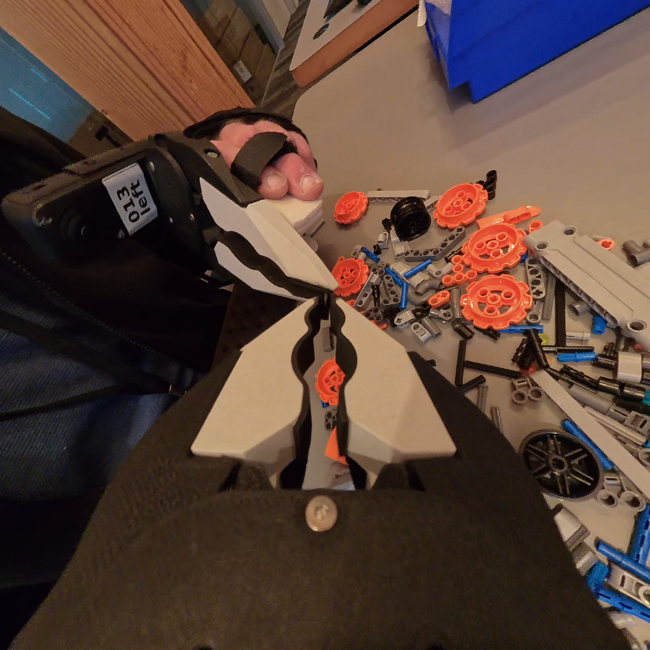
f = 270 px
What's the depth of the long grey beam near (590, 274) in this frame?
0.153 meters
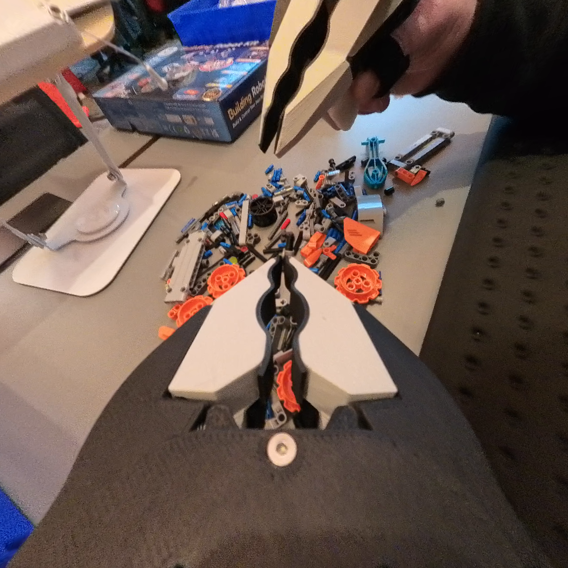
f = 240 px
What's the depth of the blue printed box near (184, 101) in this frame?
0.364 meters
